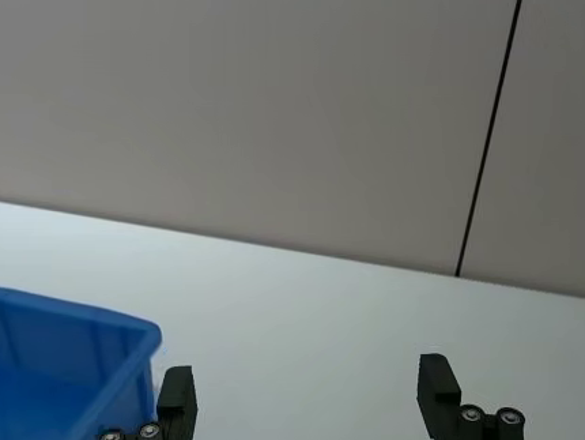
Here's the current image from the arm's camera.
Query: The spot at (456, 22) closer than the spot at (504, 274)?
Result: Yes.
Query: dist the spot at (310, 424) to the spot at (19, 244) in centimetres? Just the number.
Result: 37.5
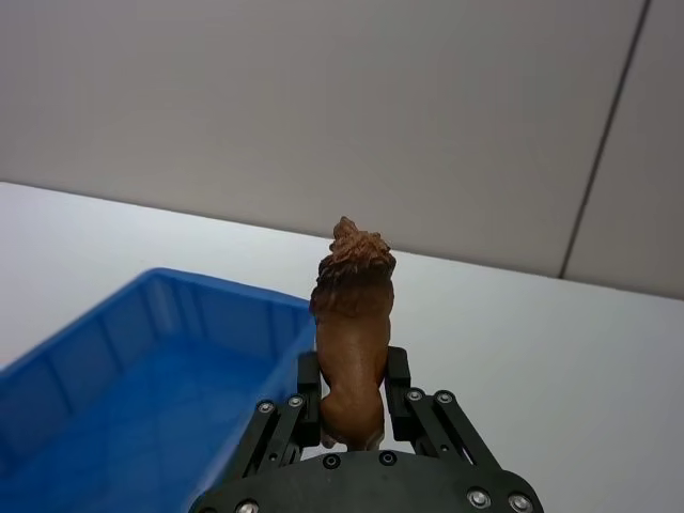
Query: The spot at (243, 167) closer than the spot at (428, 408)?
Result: No.
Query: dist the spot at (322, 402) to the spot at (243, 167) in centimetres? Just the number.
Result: 48.4
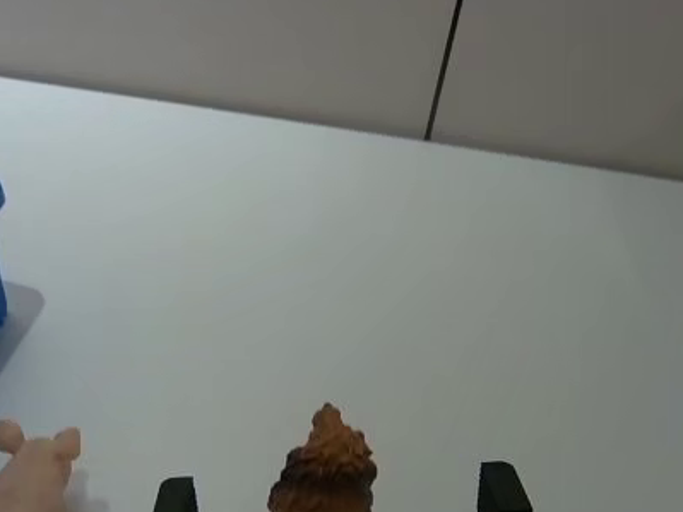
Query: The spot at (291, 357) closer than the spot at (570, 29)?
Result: Yes.
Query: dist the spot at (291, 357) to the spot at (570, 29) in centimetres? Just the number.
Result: 30.8
